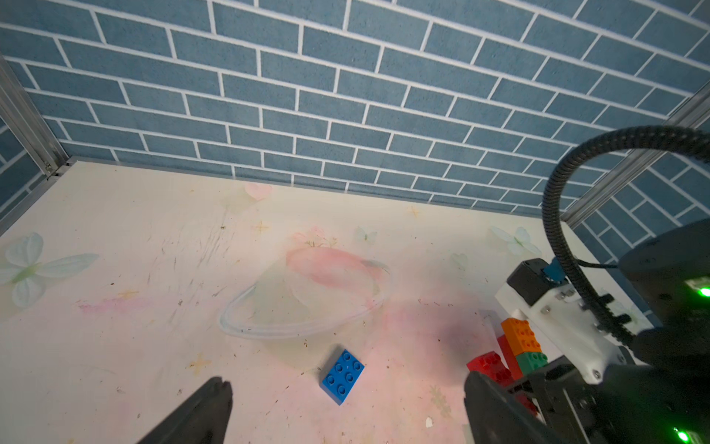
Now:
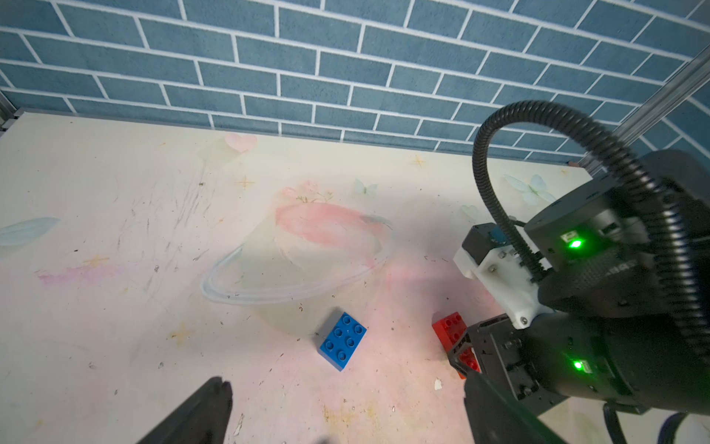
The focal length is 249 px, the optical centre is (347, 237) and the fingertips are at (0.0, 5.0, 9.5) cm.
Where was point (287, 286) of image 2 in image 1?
[294, 322]
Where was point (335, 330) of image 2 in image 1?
[336, 366]
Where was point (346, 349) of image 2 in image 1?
[345, 384]
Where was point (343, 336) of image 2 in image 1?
[343, 372]
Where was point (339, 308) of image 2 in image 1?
[341, 345]
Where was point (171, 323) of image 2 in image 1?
[190, 353]
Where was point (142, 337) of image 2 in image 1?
[164, 365]
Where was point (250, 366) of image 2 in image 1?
[258, 397]
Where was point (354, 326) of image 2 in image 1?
[353, 363]
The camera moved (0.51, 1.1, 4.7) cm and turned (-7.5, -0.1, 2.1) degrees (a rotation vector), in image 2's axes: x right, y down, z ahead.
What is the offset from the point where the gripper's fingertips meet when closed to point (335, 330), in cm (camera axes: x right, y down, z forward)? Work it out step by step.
Match in image 1: (336, 366)
Lens distortion: small
Corrected for the turn = (336, 366) rotated by (7.5, 0.1, -2.1) degrees = (341, 327)
Parallax in x = 341 - 335 = 6 px, too small to triangulate
Estimated depth ~ 26.9 cm
Right of the camera ~ -1.3 cm
Down from the camera ~ 9.4 cm
From the fingertips = (right, down, depth) - fingertips = (-1.3, 9.4, 26.9) - (0.0, 5.0, 9.5) = (-1.3, 4.4, 17.4) cm
If I closed now, would that point be between the fingertips? no
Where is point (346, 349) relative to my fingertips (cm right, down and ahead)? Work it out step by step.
Match in image 1: (345, 384)
Lens distortion: small
Corrected for the turn = (345, 384) rotated by (7.5, 0.1, -2.1) degrees = (350, 343)
Parallax in y = 343 - 349 = -6 px, too small to triangulate
Estimated depth ~ 26.4 cm
Right of the camera ~ -0.1 cm
Down from the camera ~ 11.1 cm
From the fingertips = (right, down, depth) - fingertips = (-0.1, 11.1, 26.4) - (0.0, 5.0, 9.5) = (-0.1, 6.1, 16.9) cm
If I closed now, would that point be between the fingertips? no
